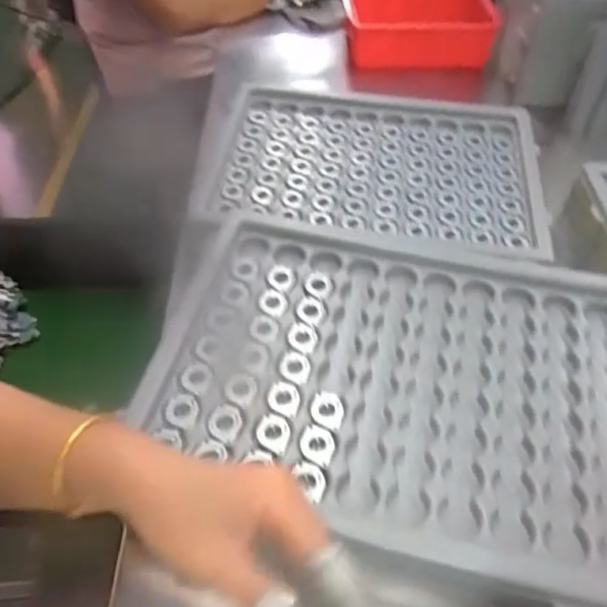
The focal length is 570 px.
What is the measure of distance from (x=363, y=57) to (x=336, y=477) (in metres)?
0.814

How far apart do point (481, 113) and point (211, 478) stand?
0.705 meters

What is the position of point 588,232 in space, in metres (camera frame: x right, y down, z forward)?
(0.318, -0.079, 0.624)

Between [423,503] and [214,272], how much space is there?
0.275m

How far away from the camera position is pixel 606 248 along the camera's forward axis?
60.0cm

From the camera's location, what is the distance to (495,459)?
419mm

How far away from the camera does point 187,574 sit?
24.8cm

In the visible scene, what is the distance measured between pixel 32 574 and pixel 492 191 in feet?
2.507

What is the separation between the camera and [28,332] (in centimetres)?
91.5

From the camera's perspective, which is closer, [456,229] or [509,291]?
[509,291]

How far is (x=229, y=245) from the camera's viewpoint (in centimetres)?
56.5

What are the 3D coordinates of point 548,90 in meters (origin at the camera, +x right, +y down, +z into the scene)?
(0.390, -0.338, 0.893)

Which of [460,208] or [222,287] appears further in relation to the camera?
[460,208]

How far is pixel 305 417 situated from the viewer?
435 millimetres

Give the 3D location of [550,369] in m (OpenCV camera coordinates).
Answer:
(0.208, 0.056, 0.472)

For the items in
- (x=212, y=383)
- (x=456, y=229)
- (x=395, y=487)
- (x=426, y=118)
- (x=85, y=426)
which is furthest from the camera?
(x=426, y=118)

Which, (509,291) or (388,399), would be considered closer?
(388,399)

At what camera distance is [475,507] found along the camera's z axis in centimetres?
39.4

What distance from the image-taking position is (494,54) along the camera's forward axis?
1010 millimetres

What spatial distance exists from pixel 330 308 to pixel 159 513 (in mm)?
276

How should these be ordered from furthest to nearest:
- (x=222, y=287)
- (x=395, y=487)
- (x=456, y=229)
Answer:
(x=456, y=229), (x=222, y=287), (x=395, y=487)

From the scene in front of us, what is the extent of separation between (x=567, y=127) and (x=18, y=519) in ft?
3.183

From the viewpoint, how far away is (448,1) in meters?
1.032
